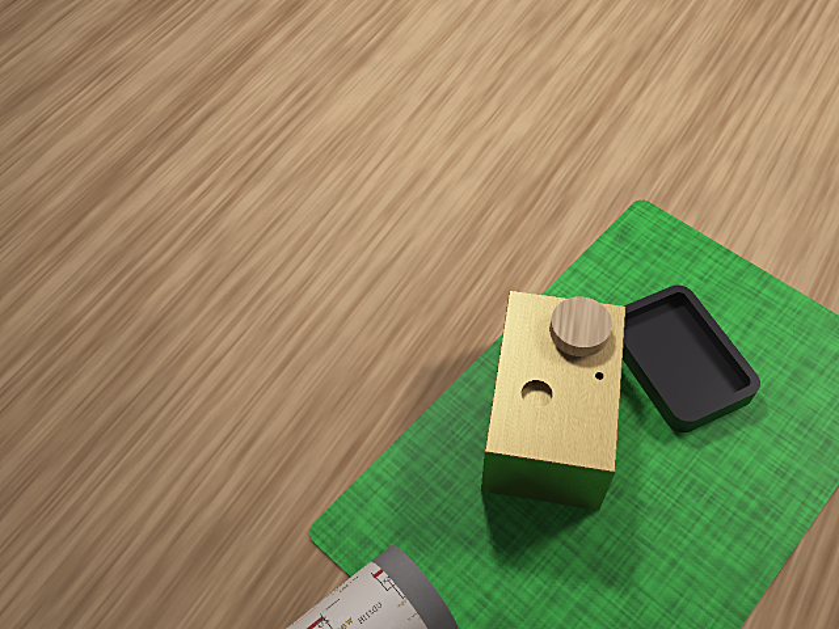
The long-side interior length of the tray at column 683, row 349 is 0.08 m.
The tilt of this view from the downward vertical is 33 degrees.
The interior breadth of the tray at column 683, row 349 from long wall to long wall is 0.05 m.
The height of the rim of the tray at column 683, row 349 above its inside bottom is 0.01 m.
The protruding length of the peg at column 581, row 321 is 0.01 m.
